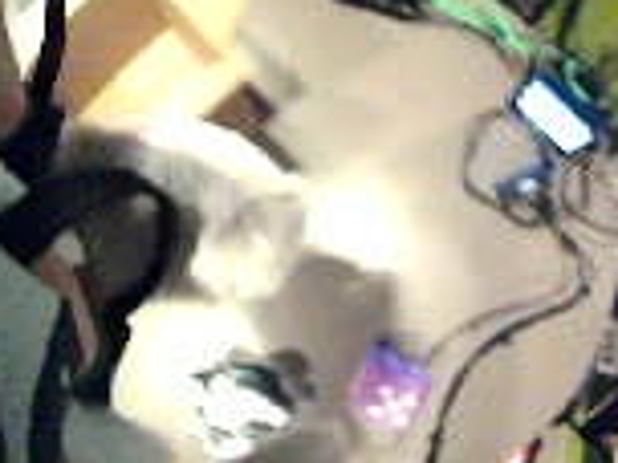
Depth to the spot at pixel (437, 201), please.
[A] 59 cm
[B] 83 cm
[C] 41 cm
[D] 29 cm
C
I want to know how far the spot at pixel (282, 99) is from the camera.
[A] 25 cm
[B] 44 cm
B
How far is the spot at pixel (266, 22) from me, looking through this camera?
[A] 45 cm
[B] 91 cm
A
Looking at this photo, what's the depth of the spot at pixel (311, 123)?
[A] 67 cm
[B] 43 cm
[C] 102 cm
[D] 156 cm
B
